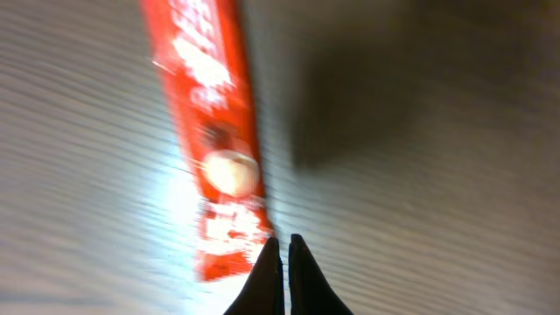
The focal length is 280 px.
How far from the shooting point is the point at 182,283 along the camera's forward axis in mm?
139

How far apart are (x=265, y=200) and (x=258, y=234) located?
14 millimetres

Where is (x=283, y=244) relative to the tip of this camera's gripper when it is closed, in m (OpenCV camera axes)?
(0.003, 0.005, 0.035)

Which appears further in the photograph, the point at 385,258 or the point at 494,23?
the point at 385,258

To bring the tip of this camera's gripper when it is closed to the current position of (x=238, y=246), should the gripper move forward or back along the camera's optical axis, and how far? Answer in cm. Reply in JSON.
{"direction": "forward", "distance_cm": 2.2}

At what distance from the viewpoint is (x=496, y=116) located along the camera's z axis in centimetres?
10.7

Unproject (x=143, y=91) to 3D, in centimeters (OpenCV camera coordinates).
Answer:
(-5.3, -2.6, 11.1)

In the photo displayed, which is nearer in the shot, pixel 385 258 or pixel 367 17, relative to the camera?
pixel 367 17

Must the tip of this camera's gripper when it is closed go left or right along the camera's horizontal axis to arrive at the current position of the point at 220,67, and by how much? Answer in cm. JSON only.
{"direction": "left", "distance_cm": 1.9}

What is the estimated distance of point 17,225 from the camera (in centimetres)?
13.4

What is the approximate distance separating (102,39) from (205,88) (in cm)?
4.7

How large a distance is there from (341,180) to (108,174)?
0.101 m

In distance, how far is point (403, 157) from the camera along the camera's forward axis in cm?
11.4

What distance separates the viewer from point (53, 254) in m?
0.138

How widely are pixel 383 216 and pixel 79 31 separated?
0.467 feet

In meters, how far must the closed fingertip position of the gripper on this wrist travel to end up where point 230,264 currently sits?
0.031

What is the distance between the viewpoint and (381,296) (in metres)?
0.136

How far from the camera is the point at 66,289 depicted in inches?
5.69

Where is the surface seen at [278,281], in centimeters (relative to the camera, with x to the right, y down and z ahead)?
(0.0, 3.1, 7.1)

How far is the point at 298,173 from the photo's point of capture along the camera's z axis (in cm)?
11.8

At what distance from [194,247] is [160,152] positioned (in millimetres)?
47

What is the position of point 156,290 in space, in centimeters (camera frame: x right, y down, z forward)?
(-6.1, 6.8, 14.2)

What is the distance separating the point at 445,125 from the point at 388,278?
7.4 centimetres

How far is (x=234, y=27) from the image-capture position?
9.4 centimetres
